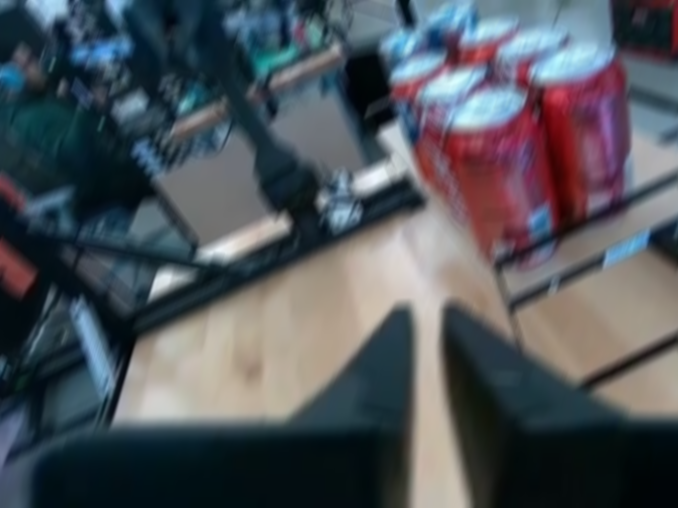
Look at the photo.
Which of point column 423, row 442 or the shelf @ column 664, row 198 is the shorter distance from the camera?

the shelf @ column 664, row 198

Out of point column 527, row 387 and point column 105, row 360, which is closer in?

point column 527, row 387

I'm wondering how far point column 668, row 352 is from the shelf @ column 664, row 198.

approx. 15.3 cm

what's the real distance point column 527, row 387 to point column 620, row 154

approx. 29.6 cm

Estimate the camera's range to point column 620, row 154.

approx. 29.5 cm

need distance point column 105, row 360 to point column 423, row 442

approx. 52.5 cm

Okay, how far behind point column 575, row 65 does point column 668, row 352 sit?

approx. 10.4 cm

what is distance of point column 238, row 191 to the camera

approx. 214.4 cm

